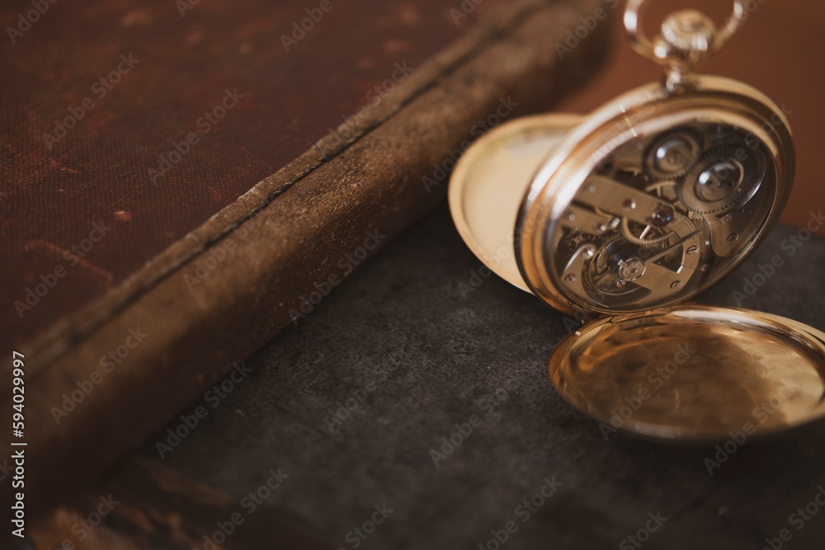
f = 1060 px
Along the camera's viewing axis, the watch gear at (722, 179) is 18 centimeters out.
From where the picture was taken, the surface at (247, 413) is about 19 centimeters away.
The depth at the surface at (421, 95) is 23 centimeters.
In this image, the depth of the surface at (418, 192) is roughly 22 centimeters.
From the lens, the surface at (533, 360) is about 19 centimeters away.
Taking depth into account, the watch gear at (722, 179) and the surface at (533, 360) are 5 centimeters apart.
